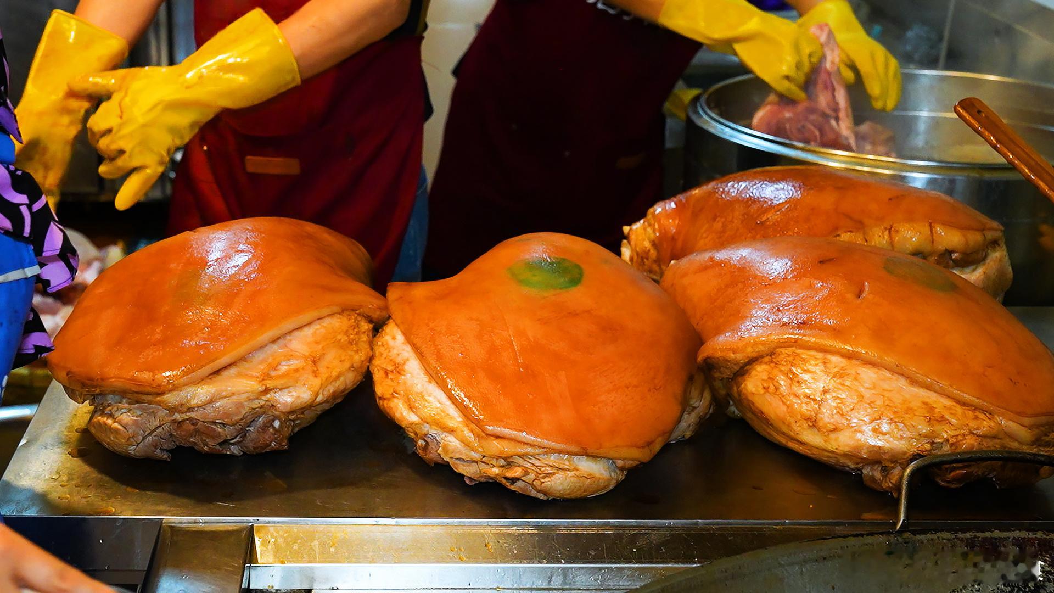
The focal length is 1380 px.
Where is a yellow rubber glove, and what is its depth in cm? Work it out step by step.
Position in the image: (184, 99)
Edge pixels: (99, 150), (285, 38)
Apparent size = sqrt((285 - 99)^2 + (150 - 38)^2) = 217 px
True size ≈ 22.4 cm
Distance = focal length * true size / apparent size = 1380 * 22.4 / 217 = 142.5 cm
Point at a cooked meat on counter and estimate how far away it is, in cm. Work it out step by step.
Position in the image: (821, 217)
Edge pixels: (628, 227), (1001, 230)
Apparent size = sqrt((1001 - 628)^2 + (230 - 227)^2) = 373 px
True size ≈ 36.1 cm
Distance = focal length * true size / apparent size = 1380 * 36.1 / 373 = 133.6 cm
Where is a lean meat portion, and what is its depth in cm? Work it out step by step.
Position in the image: (822, 110)
Edge pixels: (773, 93), (895, 155)
Apparent size = sqrt((895 - 773)^2 + (155 - 93)^2) = 137 px
True size ≈ 16.7 cm
Distance = focal length * true size / apparent size = 1380 * 16.7 / 137 = 168.2 cm
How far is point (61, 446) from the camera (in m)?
1.187
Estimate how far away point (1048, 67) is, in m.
2.000
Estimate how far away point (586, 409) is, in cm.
111.2
